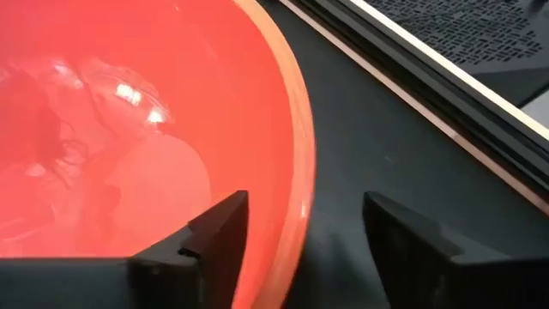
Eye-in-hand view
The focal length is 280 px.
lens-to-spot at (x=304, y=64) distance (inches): 7.6
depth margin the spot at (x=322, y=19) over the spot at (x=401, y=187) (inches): 2.2
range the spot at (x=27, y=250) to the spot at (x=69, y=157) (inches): 2.0
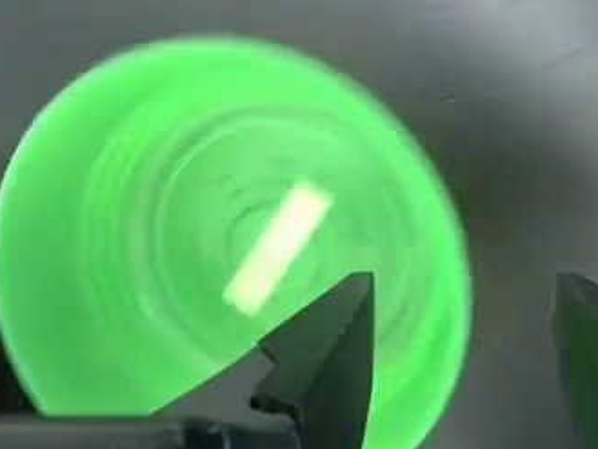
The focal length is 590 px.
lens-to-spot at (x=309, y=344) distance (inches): 3.0
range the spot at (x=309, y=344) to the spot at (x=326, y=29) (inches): 3.3
